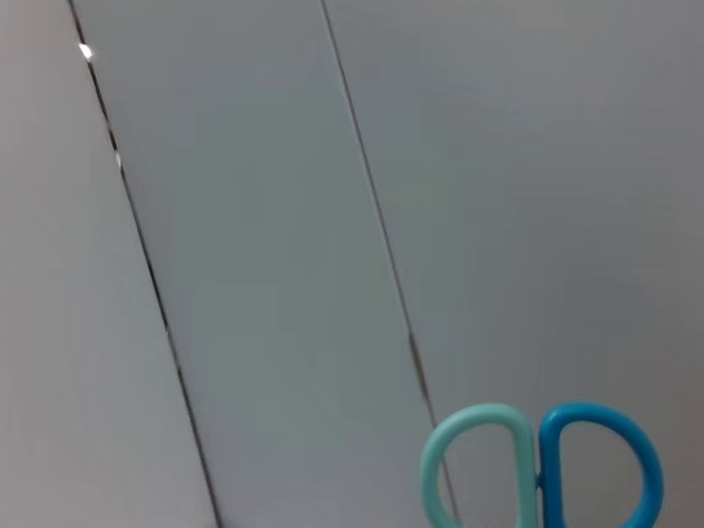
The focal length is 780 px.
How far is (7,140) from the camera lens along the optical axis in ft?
2.625

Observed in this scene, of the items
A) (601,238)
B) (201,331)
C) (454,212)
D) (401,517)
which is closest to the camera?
(601,238)

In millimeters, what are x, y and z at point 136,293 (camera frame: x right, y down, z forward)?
(-238, 32, 865)

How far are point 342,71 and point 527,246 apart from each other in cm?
18.4

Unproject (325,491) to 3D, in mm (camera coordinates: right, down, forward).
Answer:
(-24, 203, 707)

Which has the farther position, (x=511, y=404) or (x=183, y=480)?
(x=183, y=480)

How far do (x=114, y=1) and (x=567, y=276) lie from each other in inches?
21.46

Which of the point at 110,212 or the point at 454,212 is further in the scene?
the point at 110,212

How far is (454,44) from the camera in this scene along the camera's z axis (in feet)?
1.533

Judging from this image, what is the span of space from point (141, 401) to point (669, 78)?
0.661m

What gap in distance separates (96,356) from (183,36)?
0.355 meters

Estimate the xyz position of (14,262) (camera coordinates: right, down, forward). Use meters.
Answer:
(-0.341, -0.002, 0.798)

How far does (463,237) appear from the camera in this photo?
50.4 cm

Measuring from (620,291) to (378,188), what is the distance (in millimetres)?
189

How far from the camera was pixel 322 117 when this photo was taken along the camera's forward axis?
0.575 metres

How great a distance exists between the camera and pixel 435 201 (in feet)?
1.685

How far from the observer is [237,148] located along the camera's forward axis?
673mm

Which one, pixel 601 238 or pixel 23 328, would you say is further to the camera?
pixel 23 328

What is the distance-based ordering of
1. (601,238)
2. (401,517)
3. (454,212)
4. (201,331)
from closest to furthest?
(601,238) < (454,212) < (401,517) < (201,331)

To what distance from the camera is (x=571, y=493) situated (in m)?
0.492

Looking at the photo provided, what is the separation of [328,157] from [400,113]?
87 mm

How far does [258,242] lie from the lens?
69.0cm

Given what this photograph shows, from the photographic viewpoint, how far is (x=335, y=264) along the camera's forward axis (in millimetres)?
612
